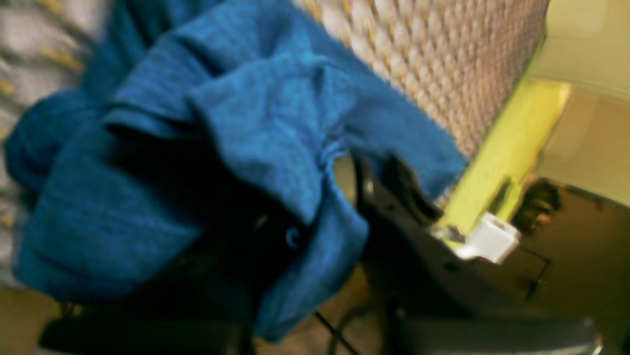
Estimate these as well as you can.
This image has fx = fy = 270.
Operator: How far is the spot at pixel [70, 34] from me, looking through this camera?
Robot: approximately 10.6 cm
Operator: Is it the spot at pixel [520, 38] or the spot at pixel [47, 25] that's farther from the camera?
Robot: the spot at pixel [520, 38]
Operator: Depth estimate for the spot at pixel [487, 29], please.
Robot: approximately 36.3 cm
Operator: From this vantage point, how far off is the spot at pixel [373, 33]?
Robot: approximately 22.4 cm
